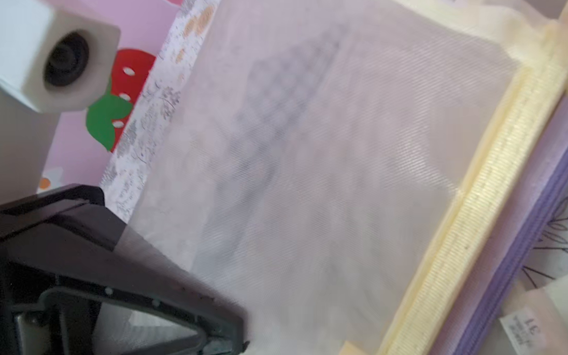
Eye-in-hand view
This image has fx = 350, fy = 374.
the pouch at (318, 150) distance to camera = 4.9 in
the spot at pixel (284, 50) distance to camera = 5.1 in
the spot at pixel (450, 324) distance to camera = 4.4 in
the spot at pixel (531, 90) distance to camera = 4.1 in
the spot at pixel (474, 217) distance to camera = 4.1 in
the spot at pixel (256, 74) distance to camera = 5.2 in
